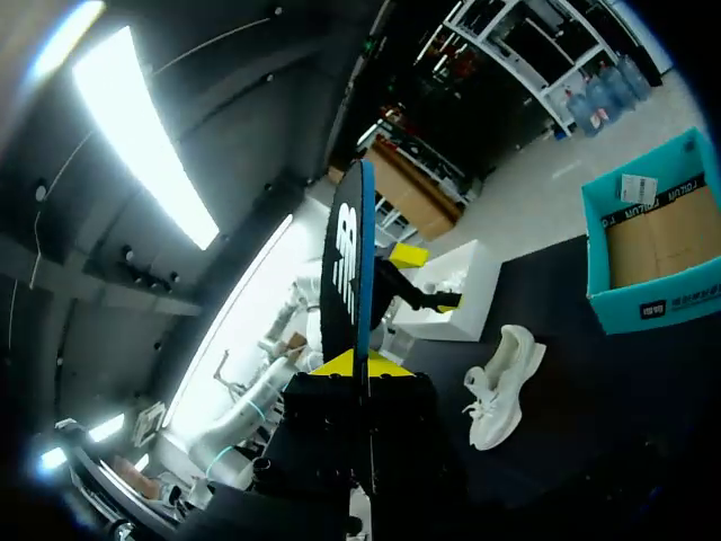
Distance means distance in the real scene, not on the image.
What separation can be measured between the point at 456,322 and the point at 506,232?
75.46 inches

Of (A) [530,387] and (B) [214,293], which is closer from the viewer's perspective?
(A) [530,387]

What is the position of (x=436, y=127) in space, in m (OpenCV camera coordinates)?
(1.243, -2.254, 3.328)

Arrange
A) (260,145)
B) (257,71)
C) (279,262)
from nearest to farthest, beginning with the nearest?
(257,71) < (260,145) < (279,262)

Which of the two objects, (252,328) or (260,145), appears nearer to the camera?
(260,145)

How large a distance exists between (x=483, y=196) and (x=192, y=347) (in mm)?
6029

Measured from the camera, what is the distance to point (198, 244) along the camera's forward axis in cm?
200.1

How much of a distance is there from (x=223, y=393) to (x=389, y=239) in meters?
4.99

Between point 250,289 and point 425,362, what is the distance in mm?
4491

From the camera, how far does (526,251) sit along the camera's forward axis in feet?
5.33

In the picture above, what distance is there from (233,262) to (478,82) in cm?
554.6

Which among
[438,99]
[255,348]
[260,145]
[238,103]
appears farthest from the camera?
[255,348]

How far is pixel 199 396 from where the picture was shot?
3.62 meters

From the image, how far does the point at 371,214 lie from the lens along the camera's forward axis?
10.6 cm

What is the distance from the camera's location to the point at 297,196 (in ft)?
16.96

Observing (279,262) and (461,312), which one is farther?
(279,262)

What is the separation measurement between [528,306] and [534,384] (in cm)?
23.2

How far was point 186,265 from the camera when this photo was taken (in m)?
3.35

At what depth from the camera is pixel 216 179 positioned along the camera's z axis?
9.642 ft

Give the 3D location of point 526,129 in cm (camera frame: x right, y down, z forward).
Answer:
(244.7, -200.6, 246.4)

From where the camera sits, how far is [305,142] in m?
4.21

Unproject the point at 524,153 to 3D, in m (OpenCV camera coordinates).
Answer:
(2.189, -1.488, 2.391)

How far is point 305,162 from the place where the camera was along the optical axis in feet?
15.68
